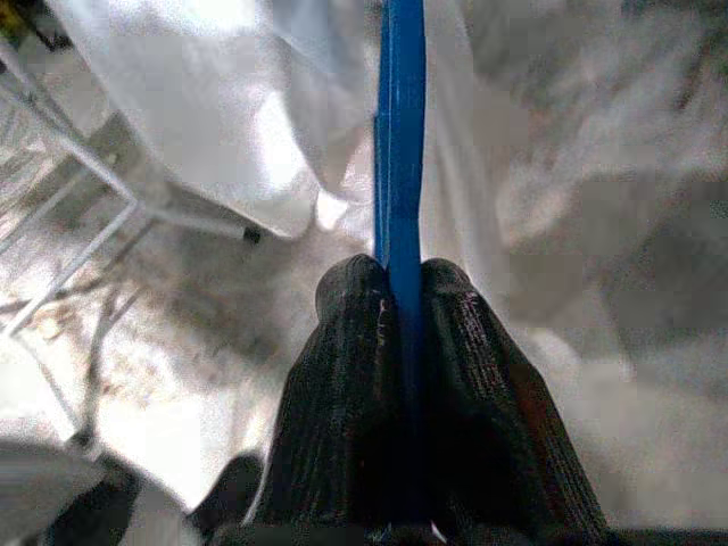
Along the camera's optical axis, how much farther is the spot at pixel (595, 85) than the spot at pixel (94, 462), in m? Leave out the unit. 0.512
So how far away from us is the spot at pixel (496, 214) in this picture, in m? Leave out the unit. 0.793
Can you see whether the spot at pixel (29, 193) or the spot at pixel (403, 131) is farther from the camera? spot at pixel (29, 193)
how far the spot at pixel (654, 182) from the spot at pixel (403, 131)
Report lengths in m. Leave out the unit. 0.856
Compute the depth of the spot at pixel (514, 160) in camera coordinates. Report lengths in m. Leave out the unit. 0.842
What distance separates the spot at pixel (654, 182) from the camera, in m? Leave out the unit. 0.775
